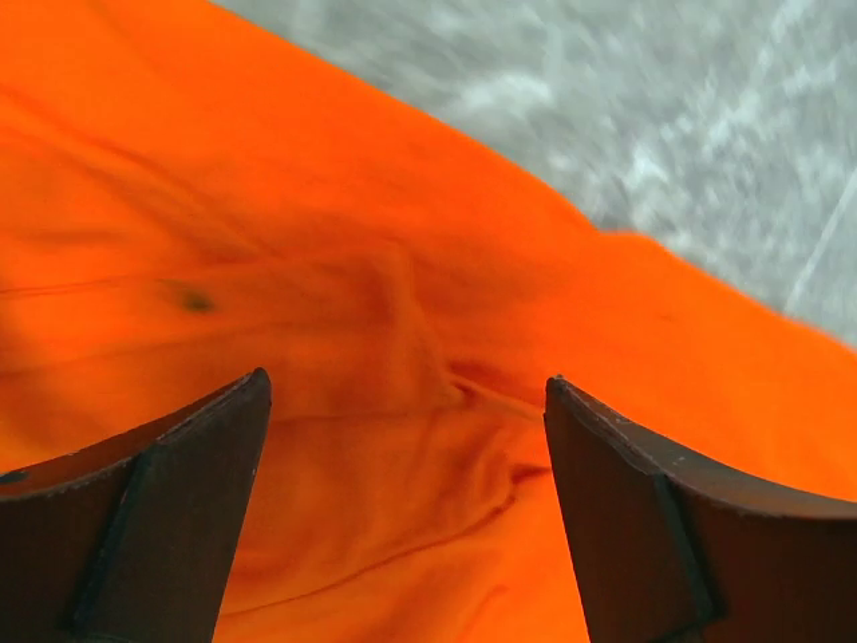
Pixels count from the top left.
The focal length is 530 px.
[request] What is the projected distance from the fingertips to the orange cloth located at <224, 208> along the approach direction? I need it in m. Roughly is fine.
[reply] 0.05 metres
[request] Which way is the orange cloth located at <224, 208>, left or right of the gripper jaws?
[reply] Left
